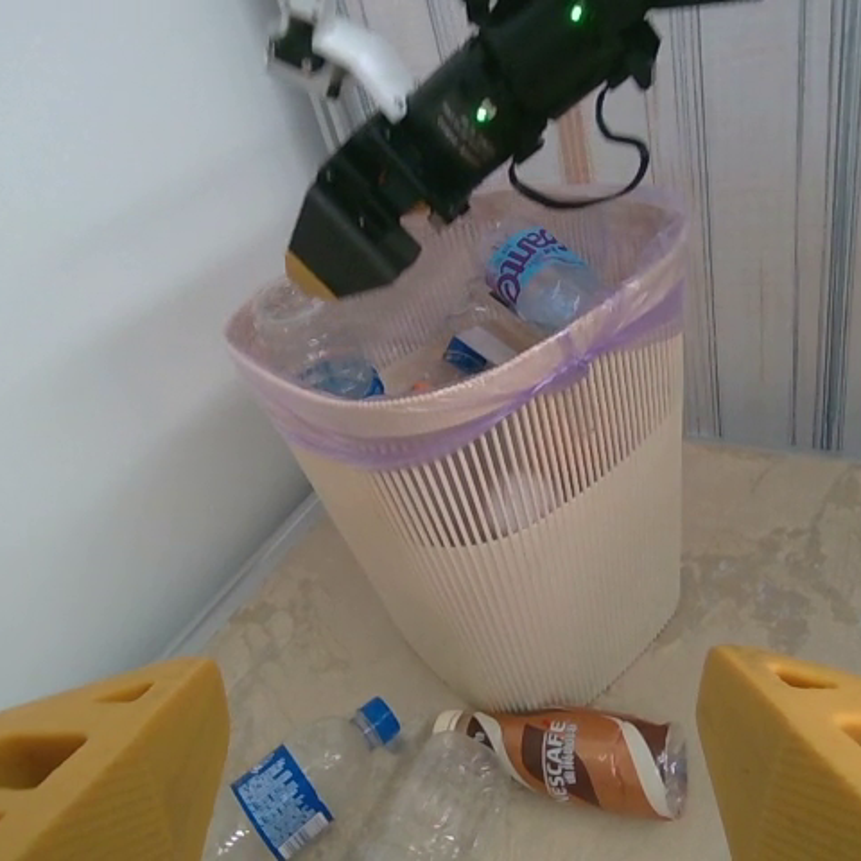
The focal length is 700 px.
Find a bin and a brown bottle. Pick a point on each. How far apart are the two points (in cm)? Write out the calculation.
Bin: pixel (503, 503), depth ≈ 37.0 cm
Brown bottle: pixel (610, 761), depth ≈ 40.3 cm
Gap across the image ≈ 16.7 cm
Depth gap = 40.3 - 37.0 = 3.3 cm
Total distance = sqrt(gap across the image^2 + depth gap^2) = sqrt(16.7^2 + 3.3^2) = 17.0 cm
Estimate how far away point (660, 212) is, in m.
0.41
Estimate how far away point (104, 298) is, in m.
0.63
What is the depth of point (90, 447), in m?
0.63
